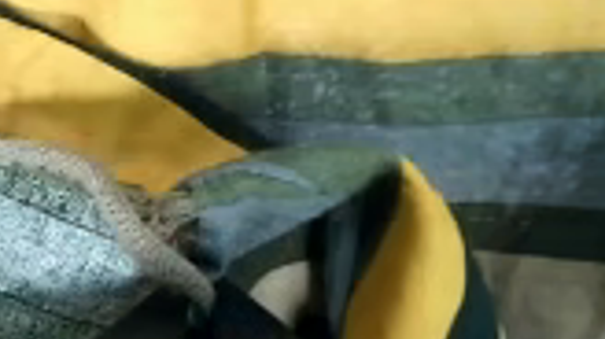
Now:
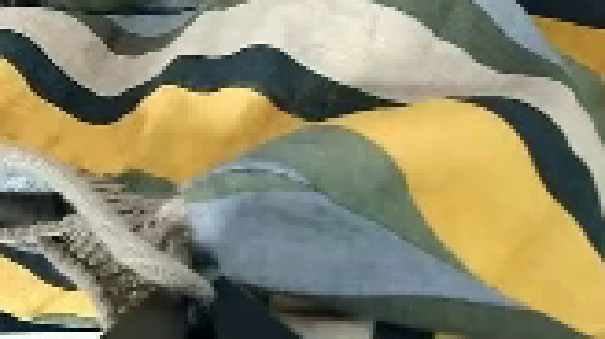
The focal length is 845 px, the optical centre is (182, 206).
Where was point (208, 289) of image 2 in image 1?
moved
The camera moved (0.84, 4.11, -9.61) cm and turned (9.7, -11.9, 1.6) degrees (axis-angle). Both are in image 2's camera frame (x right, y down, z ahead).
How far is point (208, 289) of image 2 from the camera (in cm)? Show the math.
Match in image 1: it moved, so can't triangulate
Depth by eye ≈ 14.6 cm
